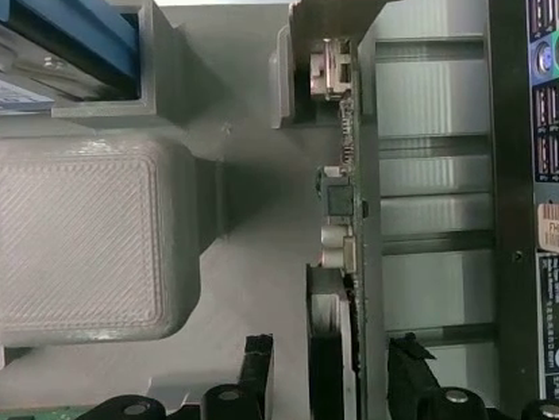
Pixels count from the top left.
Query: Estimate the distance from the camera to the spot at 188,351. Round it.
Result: 9 in
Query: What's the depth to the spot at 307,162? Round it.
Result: 8 in
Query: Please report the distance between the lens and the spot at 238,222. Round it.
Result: 8 in
